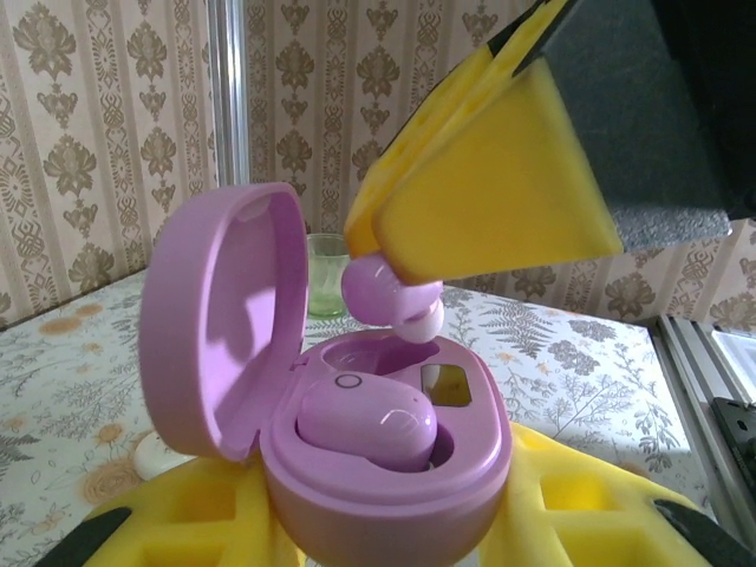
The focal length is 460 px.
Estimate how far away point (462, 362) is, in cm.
9.1
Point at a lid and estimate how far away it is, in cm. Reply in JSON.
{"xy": [225, 295], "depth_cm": 7.9}
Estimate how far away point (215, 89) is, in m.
0.75
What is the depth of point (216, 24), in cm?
71.2
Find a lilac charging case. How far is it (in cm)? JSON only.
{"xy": [227, 377], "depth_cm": 7.7}
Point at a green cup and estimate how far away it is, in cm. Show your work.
Pixel: (328, 306)
Endpoints: (328, 234), (328, 317)
Apparent size = 317 − 234 = 83 px
Real size ≈ 10.9 cm
Depth = focal length × real size / apparent size = 460 × 10.9 / 83 = 60.4 cm
